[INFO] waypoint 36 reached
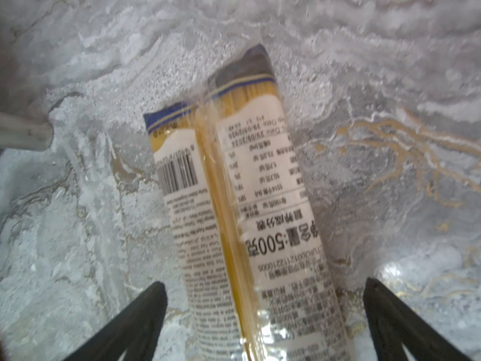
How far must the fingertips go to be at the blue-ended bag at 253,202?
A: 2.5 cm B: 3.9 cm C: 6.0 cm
B
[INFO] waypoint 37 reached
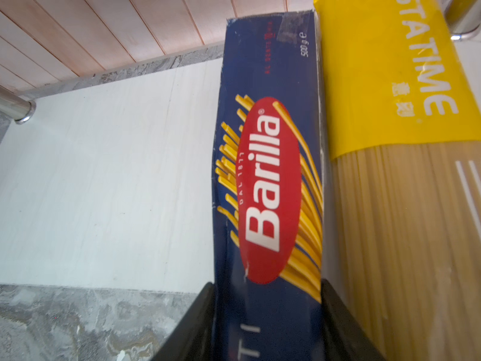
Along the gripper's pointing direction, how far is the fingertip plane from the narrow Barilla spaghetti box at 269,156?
2.3 cm
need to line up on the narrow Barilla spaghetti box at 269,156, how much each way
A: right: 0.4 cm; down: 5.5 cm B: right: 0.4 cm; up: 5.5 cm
B
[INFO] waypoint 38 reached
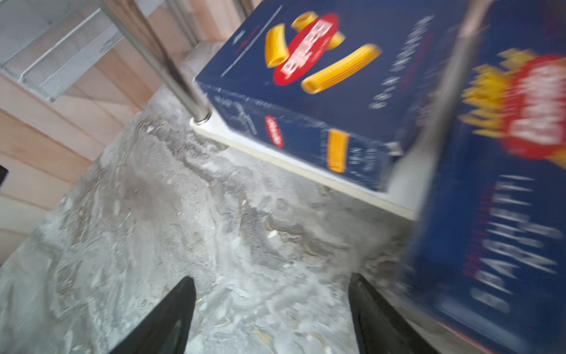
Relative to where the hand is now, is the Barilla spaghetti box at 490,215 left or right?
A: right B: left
A
